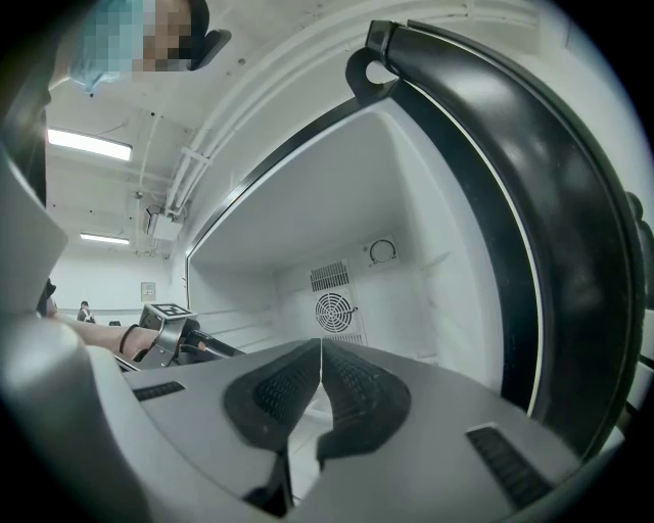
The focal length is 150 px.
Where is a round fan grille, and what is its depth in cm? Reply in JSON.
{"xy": [334, 311], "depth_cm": 29.4}
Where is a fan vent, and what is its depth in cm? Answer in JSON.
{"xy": [330, 277], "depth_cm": 31.5}
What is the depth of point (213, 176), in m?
2.023
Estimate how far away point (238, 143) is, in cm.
170.4
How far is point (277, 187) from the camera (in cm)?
13.5
